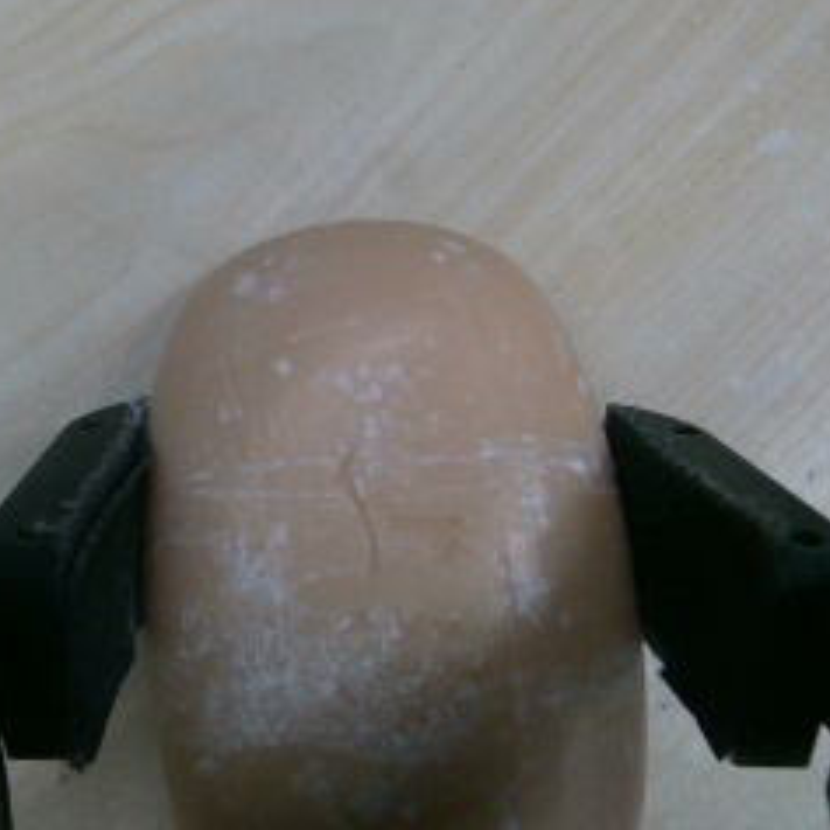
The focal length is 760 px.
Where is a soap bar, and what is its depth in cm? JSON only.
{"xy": [397, 646], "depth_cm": 7.2}
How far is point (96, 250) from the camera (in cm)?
11.6
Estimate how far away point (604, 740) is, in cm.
7.5
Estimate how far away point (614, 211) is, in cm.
12.1
